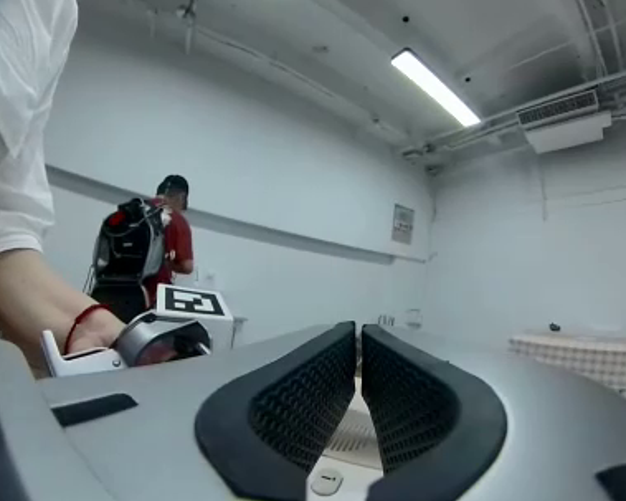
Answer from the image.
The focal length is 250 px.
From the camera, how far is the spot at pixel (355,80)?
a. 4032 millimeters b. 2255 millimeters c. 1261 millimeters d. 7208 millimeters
b.
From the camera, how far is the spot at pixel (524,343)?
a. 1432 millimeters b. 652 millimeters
a.
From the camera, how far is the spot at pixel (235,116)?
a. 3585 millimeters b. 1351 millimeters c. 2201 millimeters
c.
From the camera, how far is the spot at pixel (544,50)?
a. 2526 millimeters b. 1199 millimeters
b.
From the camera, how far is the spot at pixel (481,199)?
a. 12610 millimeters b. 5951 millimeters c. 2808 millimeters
c.
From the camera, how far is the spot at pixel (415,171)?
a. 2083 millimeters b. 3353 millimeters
b.
